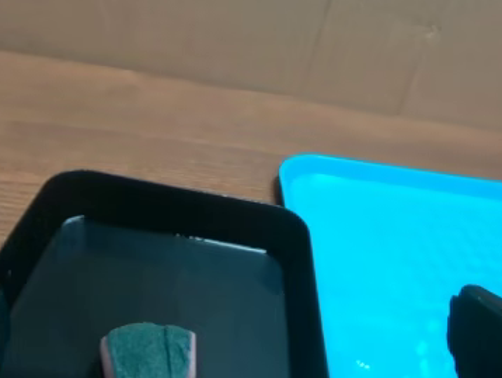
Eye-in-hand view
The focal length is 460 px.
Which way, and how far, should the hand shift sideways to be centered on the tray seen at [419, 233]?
My estimate is 17.1 cm right.

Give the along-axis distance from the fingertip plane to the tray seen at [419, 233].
Roughly 26.2 cm ahead of the tips.

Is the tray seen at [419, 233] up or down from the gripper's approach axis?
It's down in the gripper's frame.

